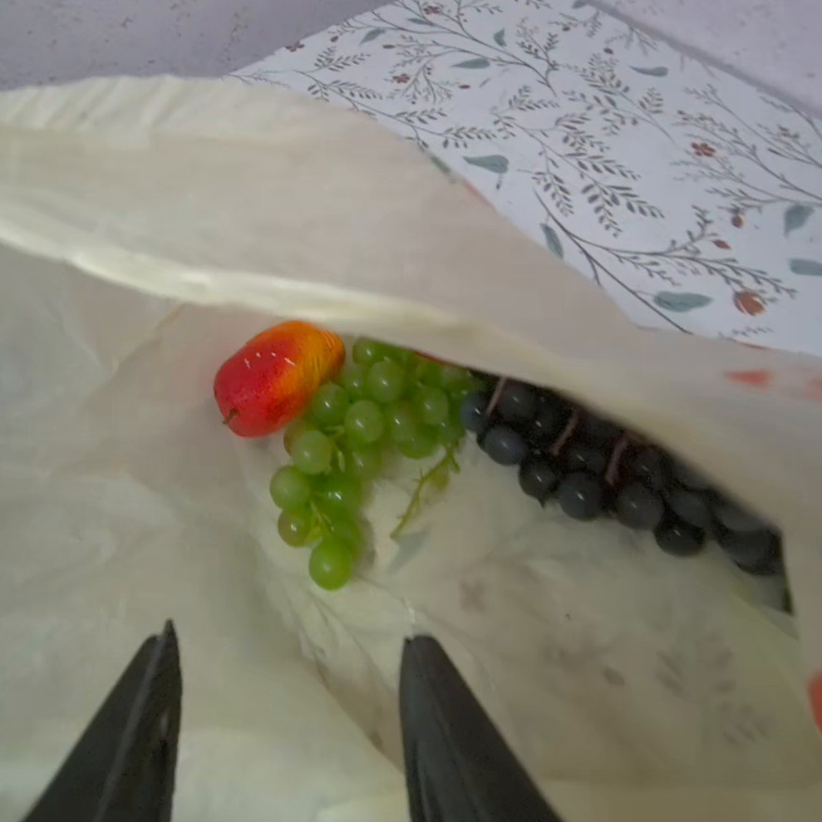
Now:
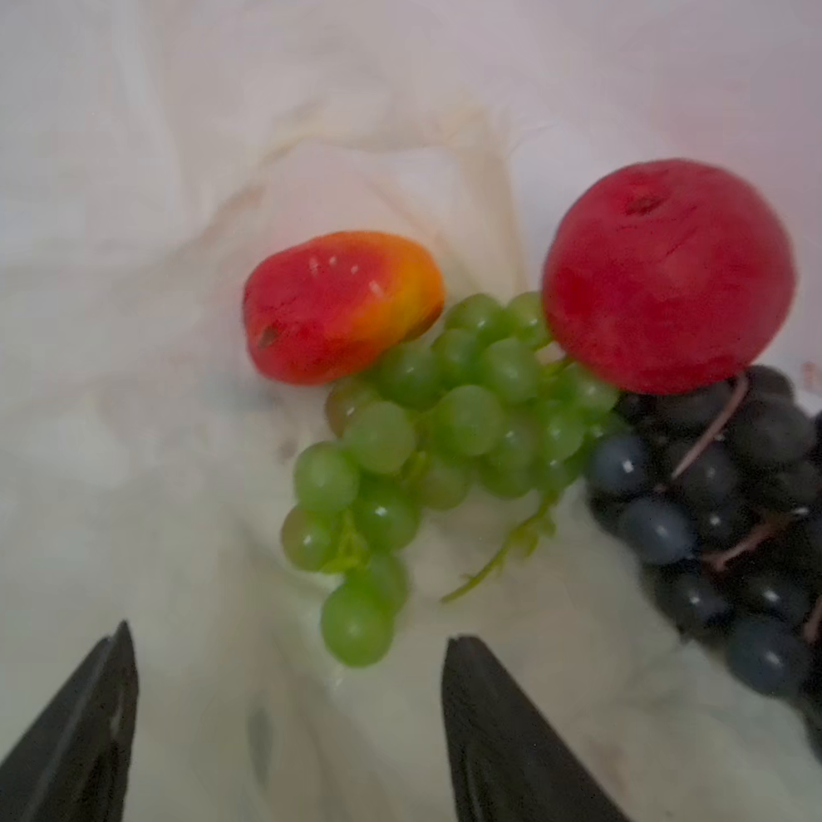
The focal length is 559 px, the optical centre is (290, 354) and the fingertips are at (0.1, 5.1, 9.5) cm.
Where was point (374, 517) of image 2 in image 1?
[331, 500]
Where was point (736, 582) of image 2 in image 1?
[563, 458]
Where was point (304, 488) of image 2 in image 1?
[278, 497]
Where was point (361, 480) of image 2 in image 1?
[309, 481]
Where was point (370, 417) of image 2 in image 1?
[302, 442]
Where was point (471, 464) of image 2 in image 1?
[377, 444]
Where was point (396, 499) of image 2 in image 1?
[344, 484]
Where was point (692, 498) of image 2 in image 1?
[510, 419]
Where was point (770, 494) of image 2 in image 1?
[562, 399]
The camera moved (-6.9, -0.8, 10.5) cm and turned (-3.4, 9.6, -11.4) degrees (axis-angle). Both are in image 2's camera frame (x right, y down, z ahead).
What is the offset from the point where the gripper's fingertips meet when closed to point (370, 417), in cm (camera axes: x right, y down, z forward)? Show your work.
Match in image 1: (302, 442)
Lens distortion: small
Without the rotation = (302, 442) rotated by (3.4, -9.6, 11.4) degrees = (194, 401)
Disparity in x = 194 − 370 = -176 px
Pixels from centre = 194 − 290 = -96 px
Depth = (focal length × move right − pixels from centre × move ahead) ÷ disparity = (559 × (-6.9) − (-96) × 10.5) ÷ (-176) = (-3857.1 − (-1008)) ÷ (-176) = -2849.1 ÷ (-176) = 16.2 cm
Right of the camera = (x − centre x) × depth ÷ focal length = (370 − 290) × 16.2 ÷ 559 = 2.3 cm
Down from the camera = (y − centre y) × depth ÷ focal length = (417 − 354) × 16.2 ÷ 559 = 1.8 cm
From the fingertips = (right, down, depth) − fingertips = (2.3, 1.8, 16.2) − (0.1, 5.1, 9.5) = (2.2, -3.3, 6.7) cm
Is that point where the fingertips would close? no
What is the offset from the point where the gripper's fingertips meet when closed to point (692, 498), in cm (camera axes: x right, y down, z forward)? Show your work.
Match in image 1: (510, 419)
Lens distortion: small
Without the rotation = (510, 419) rotated by (3.4, -9.6, 11.4) degrees = (394, 414)
Disparity in x = 394 − 692 = -298 px
Pixels from centre = 394 − 290 = 104 px
Depth = (focal length × move right − pixels from centre × move ahead) ÷ disparity = (559 × (-6.9) − 104 × 10.5) ÷ (-298) = (-3857.1 − 1092) ÷ (-298) = -4949.1 ÷ (-298) = 16.6 cm
Right of the camera ≈ 12.0 cm
Down from the camera ≈ 4.0 cm
From the fingertips = (right, down, depth) − fingertips = (12.0, 4.0, 16.6) − (0.1, 5.1, 9.5) = (11.9, -1.1, 7.1) cm
Is that point where the fingertips would close? no
